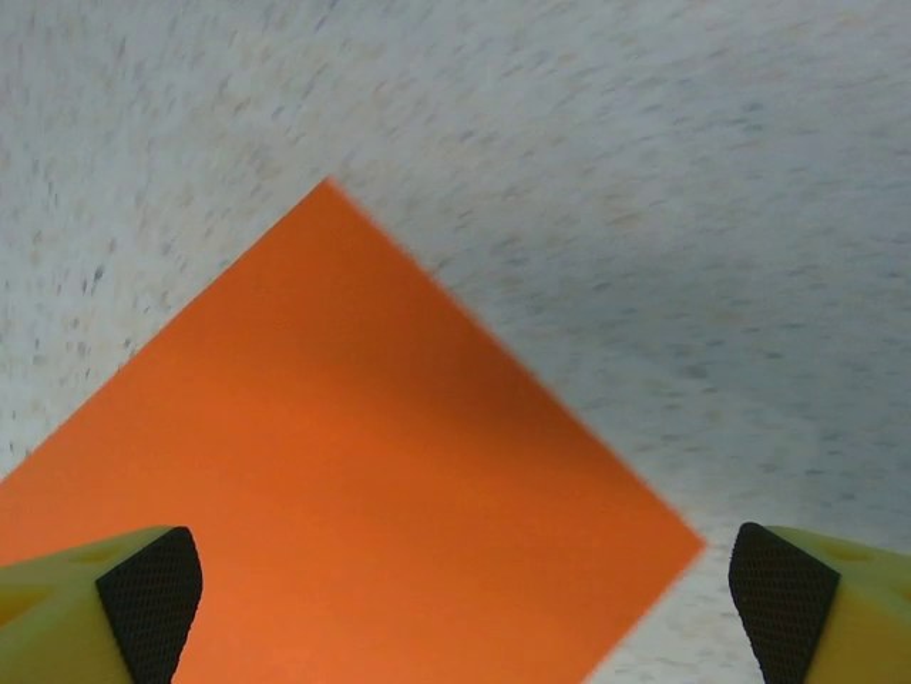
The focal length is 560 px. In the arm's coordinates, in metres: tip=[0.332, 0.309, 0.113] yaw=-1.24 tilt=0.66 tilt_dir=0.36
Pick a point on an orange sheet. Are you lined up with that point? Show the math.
Orange sheet: at (403, 516)
Spot straight below the gripper: (470, 507)
Gap right in the image ≈ -0.022 m
Gap up in the image ≈ -0.004 m
Image right, in the arm's axes = (cos(yaw), sin(yaw)) = (cos(-1.24), sin(-1.24)) = (0.325, -0.946)
Image up, in the arm's axes = (-sin(yaw), cos(yaw)) = (0.946, 0.325)
Move = gap right × image right + gap up × image up = -0.022 × (0.325, -0.946) + (-0.004) × (0.946, 0.325) = (-0.011, 0.020) m
Goal = tip + move = (0.332, 0.309) + (-0.011, 0.020) = (0.321, 0.329) m
Length of the move = √((-0.011)² + 0.020²) = 0.023 m
Lined up (within 0.02 m)? 0.023 ≥ 0.02, so no
